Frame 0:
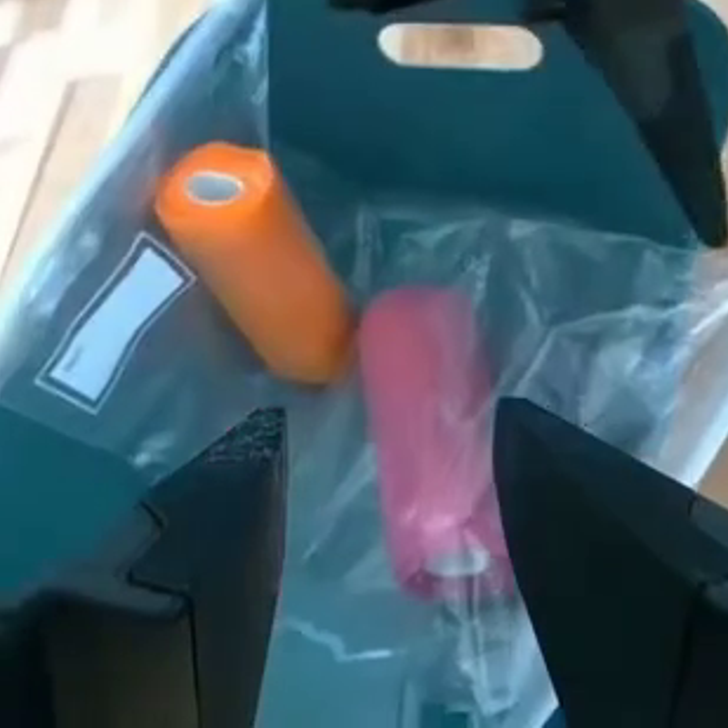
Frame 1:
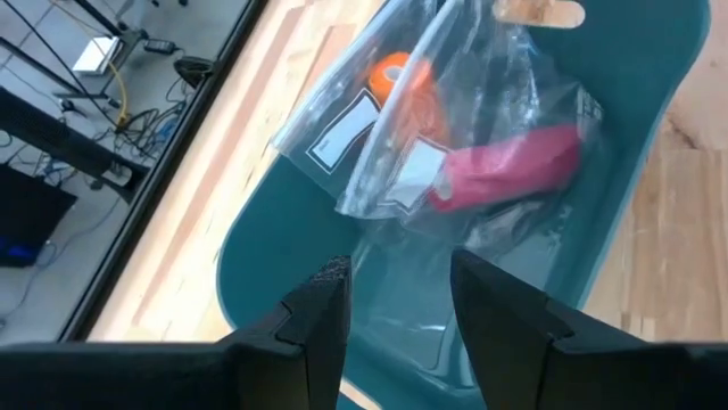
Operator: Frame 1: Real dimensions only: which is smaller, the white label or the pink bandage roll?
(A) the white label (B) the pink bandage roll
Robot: A
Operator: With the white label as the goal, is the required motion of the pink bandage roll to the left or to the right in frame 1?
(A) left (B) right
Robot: A
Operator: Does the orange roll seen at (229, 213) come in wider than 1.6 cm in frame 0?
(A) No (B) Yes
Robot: B
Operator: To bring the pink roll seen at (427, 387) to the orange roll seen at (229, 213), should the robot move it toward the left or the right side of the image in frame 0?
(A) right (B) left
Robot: B
